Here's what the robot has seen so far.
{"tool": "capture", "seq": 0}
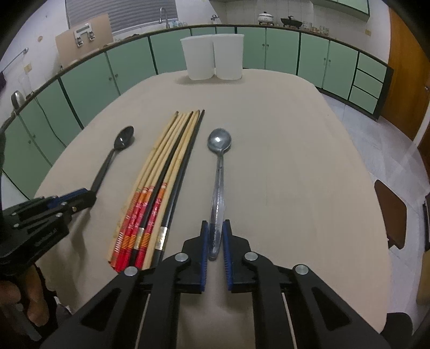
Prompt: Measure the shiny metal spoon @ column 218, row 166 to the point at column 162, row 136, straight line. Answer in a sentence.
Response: The distance of the shiny metal spoon @ column 218, row 166 from the point at column 162, row 136 is about 9.9 cm.

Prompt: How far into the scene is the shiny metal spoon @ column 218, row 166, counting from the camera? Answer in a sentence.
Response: The shiny metal spoon @ column 218, row 166 lies at roughly 16.6 cm from the camera.

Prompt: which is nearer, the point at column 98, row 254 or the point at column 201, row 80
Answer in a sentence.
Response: Of the point at column 201, row 80 and the point at column 98, row 254, the one nearer the lens is the point at column 98, row 254.

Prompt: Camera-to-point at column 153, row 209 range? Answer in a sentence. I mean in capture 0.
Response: The distance between the lens and the point at column 153, row 209 is 14.5 cm.

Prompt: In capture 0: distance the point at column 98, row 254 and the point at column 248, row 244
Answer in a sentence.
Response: The segment joining the point at column 98, row 254 and the point at column 248, row 244 has a length of 13.8 cm.

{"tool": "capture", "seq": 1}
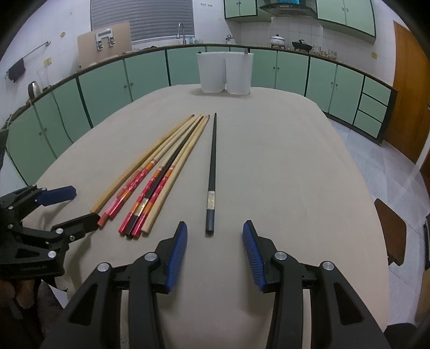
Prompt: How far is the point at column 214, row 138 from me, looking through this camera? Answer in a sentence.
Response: The estimated depth of the point at column 214, row 138 from the camera is 21.9 cm.

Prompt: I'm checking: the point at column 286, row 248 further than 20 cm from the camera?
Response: no

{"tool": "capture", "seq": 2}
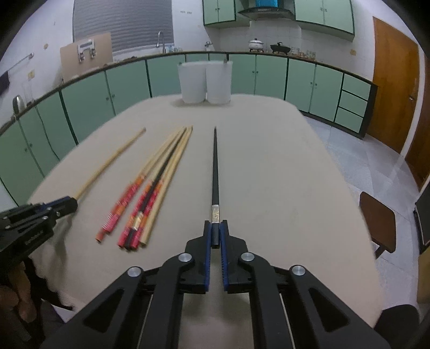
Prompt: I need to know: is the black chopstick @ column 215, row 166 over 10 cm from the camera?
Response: yes

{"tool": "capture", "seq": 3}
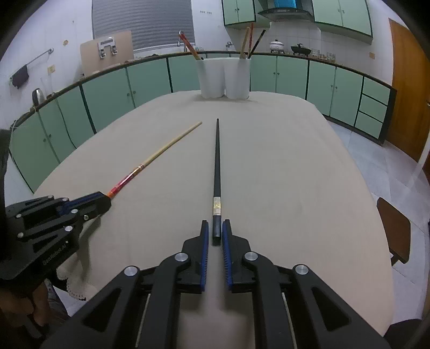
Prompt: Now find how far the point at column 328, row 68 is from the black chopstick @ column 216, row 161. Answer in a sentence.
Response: The 3D distance between the black chopstick @ column 216, row 161 and the point at column 328, row 68 comes to 216.0 cm.

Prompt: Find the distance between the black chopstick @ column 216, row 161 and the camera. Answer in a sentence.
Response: The estimated depth of the black chopstick @ column 216, row 161 from the camera is 18.7 cm.

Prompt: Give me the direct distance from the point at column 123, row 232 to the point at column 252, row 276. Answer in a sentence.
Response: distance from the point at column 123, row 232 to the point at column 252, row 276 is roughly 11.7 cm

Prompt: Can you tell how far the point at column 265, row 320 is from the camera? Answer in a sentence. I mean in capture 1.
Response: From the lens, the point at column 265, row 320 is about 7.4 cm away.

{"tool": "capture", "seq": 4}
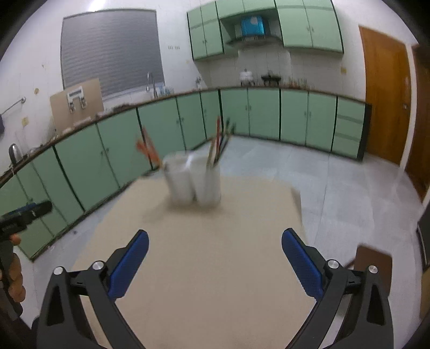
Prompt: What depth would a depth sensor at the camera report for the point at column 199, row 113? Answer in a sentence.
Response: Looking through the camera, the point at column 199, row 113 is about 202.2 cm away.

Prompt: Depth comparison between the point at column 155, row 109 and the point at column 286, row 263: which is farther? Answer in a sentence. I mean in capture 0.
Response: Depth comparison of the point at column 155, row 109 and the point at column 286, row 263: the farther is the point at column 155, row 109.

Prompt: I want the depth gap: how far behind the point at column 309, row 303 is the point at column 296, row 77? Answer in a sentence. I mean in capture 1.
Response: Measured from the camera, the point at column 296, row 77 sits behind the point at column 309, row 303 by 155.3 cm.

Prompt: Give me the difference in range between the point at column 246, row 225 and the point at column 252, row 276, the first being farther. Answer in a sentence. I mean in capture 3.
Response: The depth of the point at column 246, row 225 exceeds that of the point at column 252, row 276 by 6.2 cm.

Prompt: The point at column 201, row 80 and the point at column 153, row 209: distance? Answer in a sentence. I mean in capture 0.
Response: Between the point at column 201, row 80 and the point at column 153, row 209, the distance is 36.0 cm.

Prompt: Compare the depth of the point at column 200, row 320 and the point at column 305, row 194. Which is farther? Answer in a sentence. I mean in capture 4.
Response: Of the point at column 200, row 320 and the point at column 305, row 194, the more remote from the camera is the point at column 305, row 194.

